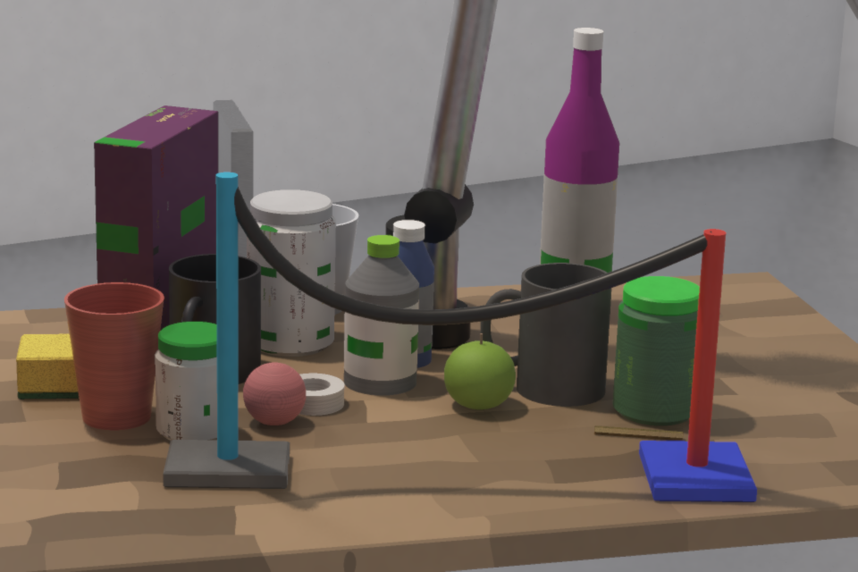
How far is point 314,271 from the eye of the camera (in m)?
1.991

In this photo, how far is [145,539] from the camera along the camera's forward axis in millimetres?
1621

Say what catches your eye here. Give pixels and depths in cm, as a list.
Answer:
- cup (114, 351): 179.6 cm
- box (155, 196): 195.4 cm

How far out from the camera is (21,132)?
4681mm

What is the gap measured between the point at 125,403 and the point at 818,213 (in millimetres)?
3603

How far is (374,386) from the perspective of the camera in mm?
1924

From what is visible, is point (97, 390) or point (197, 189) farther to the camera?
point (197, 189)

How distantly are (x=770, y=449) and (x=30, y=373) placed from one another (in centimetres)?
67.7

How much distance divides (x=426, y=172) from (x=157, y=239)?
0.270m

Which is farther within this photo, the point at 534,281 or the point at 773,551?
the point at 773,551

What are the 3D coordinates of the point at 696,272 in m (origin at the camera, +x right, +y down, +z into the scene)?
(0.614, -0.032, 4.699)

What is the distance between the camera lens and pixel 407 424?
186.2 cm

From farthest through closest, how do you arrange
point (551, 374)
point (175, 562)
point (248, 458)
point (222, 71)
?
point (222, 71), point (551, 374), point (248, 458), point (175, 562)

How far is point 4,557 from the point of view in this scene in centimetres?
158.5

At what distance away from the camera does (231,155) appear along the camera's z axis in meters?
3.131

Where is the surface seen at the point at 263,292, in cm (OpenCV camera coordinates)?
(-16.2, 0.7, 199.8)

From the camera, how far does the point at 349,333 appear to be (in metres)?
1.923

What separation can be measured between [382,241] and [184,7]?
299.5 cm
